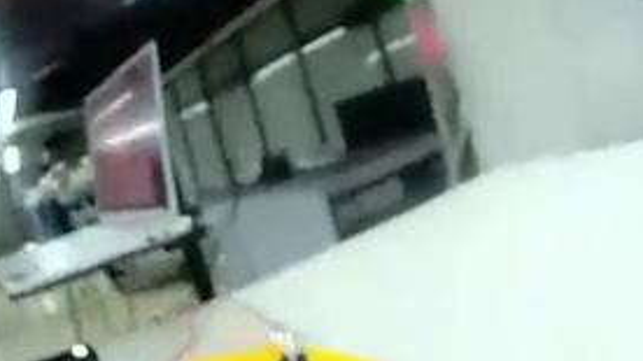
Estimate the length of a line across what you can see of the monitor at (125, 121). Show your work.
Actual size ≈ 23.6 cm
Edge pixels: (119, 65), (137, 213)
Size in the image = √((137 − 119)² + (213 − 65)²) = 149 px
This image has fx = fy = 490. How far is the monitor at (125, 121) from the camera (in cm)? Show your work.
Depth = focal length × actual size / size in the image = 490 × 23.6 / 149 = 77.6 cm
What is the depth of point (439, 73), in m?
2.845
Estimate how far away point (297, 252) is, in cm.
245.7
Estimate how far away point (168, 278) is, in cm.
315.8
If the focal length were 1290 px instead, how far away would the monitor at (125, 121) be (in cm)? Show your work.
Depth = focal length × actual size / size in the image = 1290 × 23.6 / 149 = 204.3 cm
